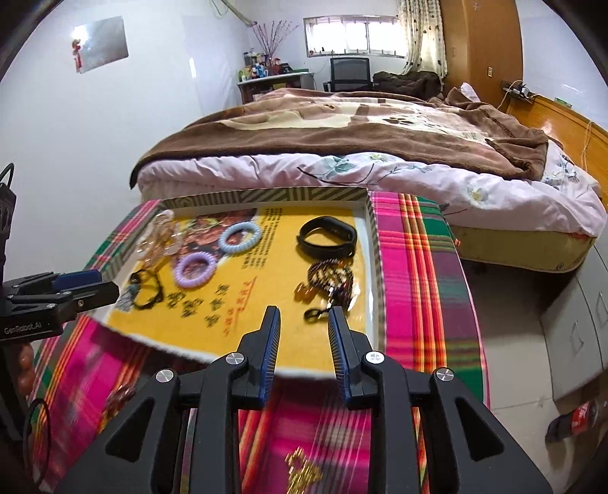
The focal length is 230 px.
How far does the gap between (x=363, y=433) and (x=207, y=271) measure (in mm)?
213

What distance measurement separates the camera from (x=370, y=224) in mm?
248

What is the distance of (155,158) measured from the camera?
0.681 m

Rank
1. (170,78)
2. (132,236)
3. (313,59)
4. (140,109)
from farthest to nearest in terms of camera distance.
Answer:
(313,59) → (170,78) → (140,109) → (132,236)

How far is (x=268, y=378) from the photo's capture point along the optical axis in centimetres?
7.6

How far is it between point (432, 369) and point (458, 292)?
0.089m

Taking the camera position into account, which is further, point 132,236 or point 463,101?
point 463,101

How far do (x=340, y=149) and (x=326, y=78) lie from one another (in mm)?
2251

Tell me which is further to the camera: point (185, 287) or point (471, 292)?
point (471, 292)

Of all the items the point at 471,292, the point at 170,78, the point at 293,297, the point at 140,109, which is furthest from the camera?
the point at 170,78

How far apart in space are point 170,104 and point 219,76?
746 mm

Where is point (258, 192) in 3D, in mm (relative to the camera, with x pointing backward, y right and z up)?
(-310, -59, 85)

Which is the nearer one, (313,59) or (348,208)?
(348,208)

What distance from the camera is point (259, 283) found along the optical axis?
231mm

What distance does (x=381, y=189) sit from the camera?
0.506m

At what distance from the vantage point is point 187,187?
0.680m

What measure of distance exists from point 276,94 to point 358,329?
1.807 m

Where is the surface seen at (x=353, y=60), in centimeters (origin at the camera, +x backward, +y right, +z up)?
(-180.1, 55.0, 206.9)

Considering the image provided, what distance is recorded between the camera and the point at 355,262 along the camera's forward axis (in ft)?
0.782

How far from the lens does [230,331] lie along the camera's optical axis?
19.5cm

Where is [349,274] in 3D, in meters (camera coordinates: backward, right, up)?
(-0.212, 0.043, -0.017)

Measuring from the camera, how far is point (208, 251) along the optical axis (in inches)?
10.72

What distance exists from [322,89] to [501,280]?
98.74 inches
